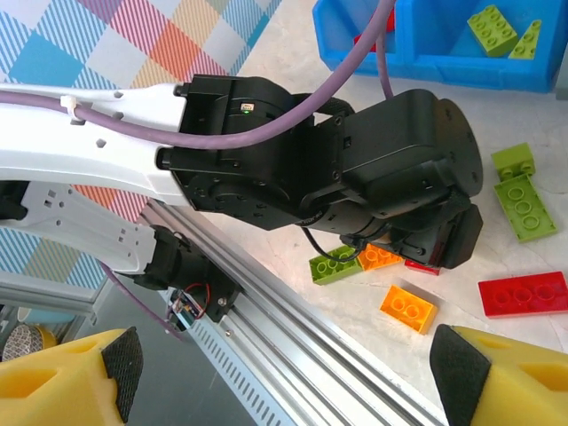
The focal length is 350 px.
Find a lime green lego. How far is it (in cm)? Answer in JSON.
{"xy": [493, 33], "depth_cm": 40.3}
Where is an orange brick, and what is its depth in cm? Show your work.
Pixel: (401, 305)
Opposite edges: (386, 297), (431, 321)
Size in the image = sqrt((431 - 386)^2 + (321 - 297)^2) = 51 px
Real size: about 5.0 cm
Depth = focal length * real size / size in the image = 350 * 5.0 / 51 = 34.3 cm
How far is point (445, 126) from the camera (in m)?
0.18
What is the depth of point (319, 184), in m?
0.20
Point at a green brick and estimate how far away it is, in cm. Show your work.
Pixel: (524, 208)
Opposite edges: (509, 179), (539, 237)
Size in the image = sqrt((539 - 509)^2 + (237 - 179)^2) = 65 px
Real size: about 6.5 cm
Depth = focal length * real size / size in the image = 350 * 6.5 / 65 = 35.0 cm
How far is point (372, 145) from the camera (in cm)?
18.3
